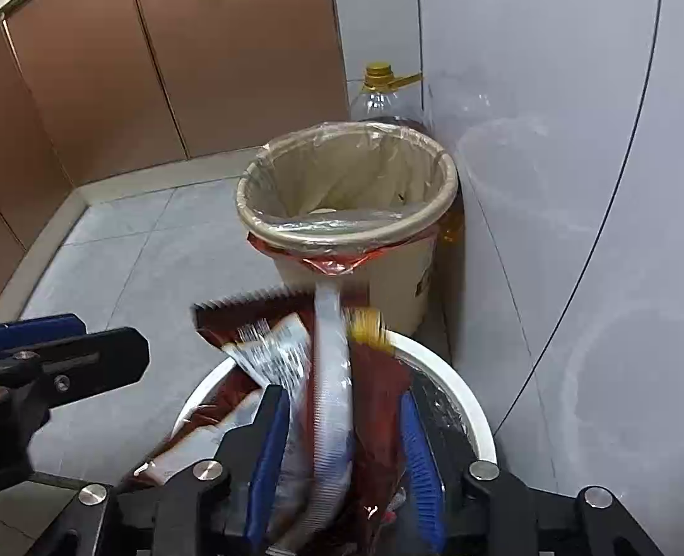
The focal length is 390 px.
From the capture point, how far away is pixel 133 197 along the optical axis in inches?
41.66

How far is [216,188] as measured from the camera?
3.304ft

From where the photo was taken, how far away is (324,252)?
15.18 inches

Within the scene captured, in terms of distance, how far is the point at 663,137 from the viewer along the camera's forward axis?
9.3cm

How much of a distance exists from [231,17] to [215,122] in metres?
0.282

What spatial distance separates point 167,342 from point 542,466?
64.8 centimetres

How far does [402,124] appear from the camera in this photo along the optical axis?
1.980 feet

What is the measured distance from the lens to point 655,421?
103mm

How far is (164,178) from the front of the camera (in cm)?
102.6

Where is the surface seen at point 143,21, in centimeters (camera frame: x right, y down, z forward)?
(-46.3, -60.9, 67.9)

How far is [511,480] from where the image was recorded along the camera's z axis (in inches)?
2.70

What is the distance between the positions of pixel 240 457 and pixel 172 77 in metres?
0.976

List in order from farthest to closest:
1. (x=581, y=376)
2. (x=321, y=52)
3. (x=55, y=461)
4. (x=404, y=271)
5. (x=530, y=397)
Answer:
(x=321, y=52) > (x=55, y=461) > (x=404, y=271) > (x=530, y=397) > (x=581, y=376)

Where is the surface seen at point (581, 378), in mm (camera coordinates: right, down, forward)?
(123, 51, 168)

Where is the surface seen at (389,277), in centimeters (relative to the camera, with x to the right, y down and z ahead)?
(5.5, -0.1, 44.9)

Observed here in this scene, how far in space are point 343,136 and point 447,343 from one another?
0.361 metres

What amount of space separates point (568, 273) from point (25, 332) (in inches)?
10.08

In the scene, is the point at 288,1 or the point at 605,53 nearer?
the point at 605,53

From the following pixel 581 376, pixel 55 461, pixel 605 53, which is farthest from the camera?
pixel 55 461

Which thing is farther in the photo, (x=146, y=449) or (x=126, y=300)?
(x=126, y=300)

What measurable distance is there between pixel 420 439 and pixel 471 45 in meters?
0.356

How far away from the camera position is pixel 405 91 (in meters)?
0.567

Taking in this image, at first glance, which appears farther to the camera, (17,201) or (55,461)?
(17,201)
